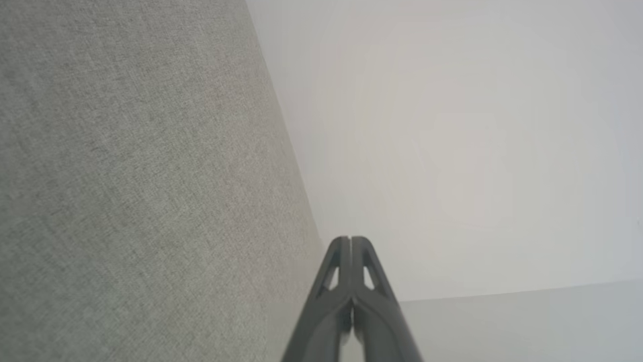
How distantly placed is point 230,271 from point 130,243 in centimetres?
8.1

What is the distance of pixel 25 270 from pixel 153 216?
6.2cm

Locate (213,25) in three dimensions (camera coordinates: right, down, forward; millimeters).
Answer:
(-88, -128, 283)

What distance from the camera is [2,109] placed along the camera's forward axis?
0.423 ft

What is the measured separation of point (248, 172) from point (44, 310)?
169 mm

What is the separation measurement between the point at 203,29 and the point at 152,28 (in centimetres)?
6.0

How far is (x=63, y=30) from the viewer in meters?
0.16

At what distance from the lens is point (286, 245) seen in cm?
33.3

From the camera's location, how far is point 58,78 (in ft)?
0.49

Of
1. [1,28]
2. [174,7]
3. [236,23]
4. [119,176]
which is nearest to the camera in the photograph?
[1,28]

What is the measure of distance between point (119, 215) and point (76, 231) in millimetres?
21

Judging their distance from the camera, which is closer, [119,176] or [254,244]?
[119,176]

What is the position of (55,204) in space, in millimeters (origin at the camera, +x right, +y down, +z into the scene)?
(-107, 10, 141)

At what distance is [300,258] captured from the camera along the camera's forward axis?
36.6 centimetres

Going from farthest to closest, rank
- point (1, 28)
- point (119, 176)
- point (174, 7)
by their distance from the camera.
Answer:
1. point (174, 7)
2. point (119, 176)
3. point (1, 28)

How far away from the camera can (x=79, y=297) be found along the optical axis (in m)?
0.14

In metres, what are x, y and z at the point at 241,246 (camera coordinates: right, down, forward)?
(-0.060, 0.049, 0.254)

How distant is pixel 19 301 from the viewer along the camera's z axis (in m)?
0.12

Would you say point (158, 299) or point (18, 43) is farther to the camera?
point (158, 299)

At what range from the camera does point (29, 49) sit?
0.14 m

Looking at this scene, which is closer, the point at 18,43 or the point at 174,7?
the point at 18,43

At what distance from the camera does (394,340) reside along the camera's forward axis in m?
0.07

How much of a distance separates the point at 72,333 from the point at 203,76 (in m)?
0.18
